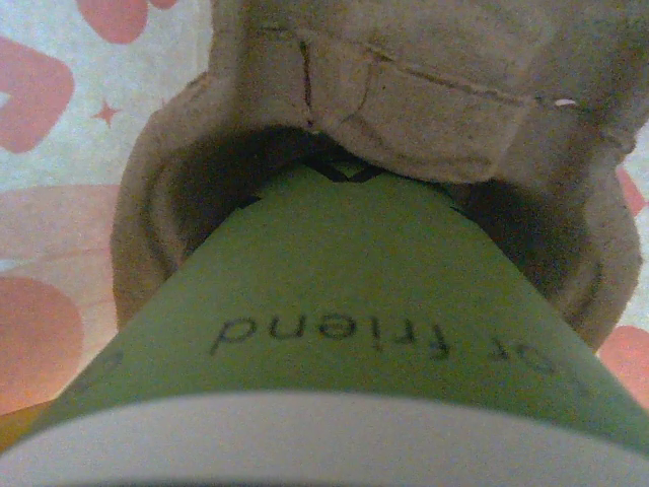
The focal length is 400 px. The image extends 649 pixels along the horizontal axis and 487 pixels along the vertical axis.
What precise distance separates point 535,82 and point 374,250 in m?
0.06

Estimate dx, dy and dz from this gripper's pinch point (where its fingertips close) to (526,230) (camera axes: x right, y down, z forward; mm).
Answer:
(54, -39, 13)

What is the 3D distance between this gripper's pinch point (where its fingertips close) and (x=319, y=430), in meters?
0.06

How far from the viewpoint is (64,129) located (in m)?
0.10

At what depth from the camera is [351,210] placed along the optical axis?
7.3 centimetres

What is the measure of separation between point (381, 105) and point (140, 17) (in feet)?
0.18

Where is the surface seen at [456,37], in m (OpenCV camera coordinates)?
(0.027, -0.041, 0.077)

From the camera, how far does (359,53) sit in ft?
0.27

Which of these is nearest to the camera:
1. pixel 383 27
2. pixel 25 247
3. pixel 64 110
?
pixel 383 27

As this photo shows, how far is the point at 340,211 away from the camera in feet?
0.24

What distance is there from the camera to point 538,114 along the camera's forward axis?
0.09m

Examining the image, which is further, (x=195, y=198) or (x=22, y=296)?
(x=22, y=296)

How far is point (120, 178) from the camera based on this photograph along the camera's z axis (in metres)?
0.11

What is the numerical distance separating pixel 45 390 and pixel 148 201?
116 millimetres

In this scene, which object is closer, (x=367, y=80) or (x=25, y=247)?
(x=367, y=80)

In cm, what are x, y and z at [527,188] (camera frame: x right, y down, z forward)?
(5.1, -1.4, 9.8)

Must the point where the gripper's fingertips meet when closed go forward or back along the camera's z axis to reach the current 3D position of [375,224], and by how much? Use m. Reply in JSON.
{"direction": "back", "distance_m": 0.024}

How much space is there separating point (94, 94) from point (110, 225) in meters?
0.04

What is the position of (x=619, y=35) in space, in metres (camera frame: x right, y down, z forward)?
(0.059, -0.041, 0.078)

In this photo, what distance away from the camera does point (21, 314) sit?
5.41 inches

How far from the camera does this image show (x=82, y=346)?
5.74 inches

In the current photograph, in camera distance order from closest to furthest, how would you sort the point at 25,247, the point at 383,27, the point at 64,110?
the point at 383,27 → the point at 64,110 → the point at 25,247

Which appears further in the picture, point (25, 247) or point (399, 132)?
point (25, 247)

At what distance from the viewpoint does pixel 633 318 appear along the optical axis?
0.13 metres

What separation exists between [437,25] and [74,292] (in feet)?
0.43

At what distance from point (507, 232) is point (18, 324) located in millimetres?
164

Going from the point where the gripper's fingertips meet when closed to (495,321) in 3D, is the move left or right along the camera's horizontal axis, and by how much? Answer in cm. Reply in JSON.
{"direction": "right", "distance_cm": 2.2}
